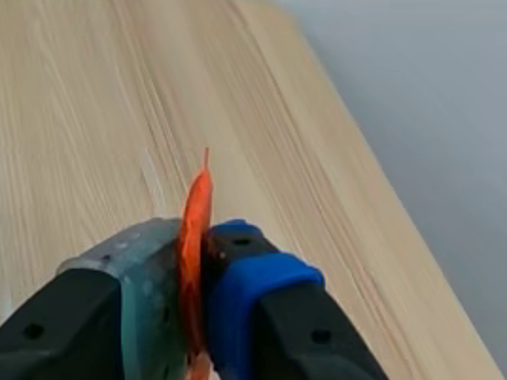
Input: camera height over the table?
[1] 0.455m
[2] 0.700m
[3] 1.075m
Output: 1
